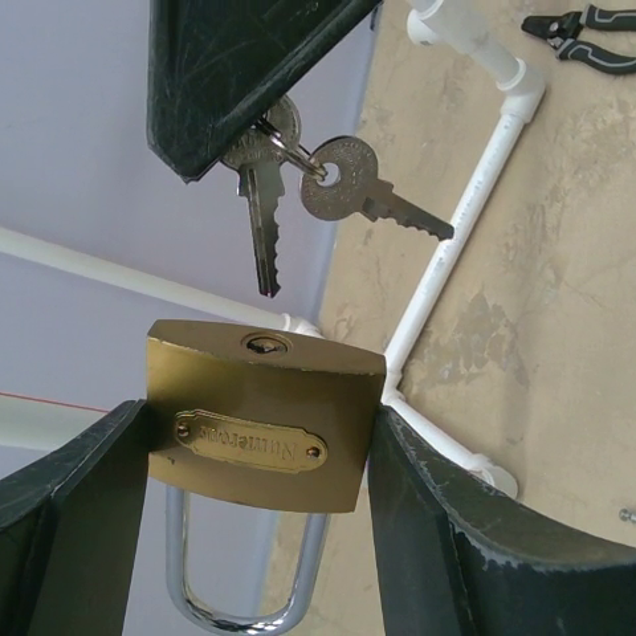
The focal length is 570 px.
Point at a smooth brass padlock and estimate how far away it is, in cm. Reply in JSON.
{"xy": [263, 396], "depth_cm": 12.9}
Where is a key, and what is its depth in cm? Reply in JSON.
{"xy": [361, 192], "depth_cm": 13.1}
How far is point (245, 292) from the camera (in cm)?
77.8
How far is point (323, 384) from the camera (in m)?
0.127
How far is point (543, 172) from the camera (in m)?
0.569
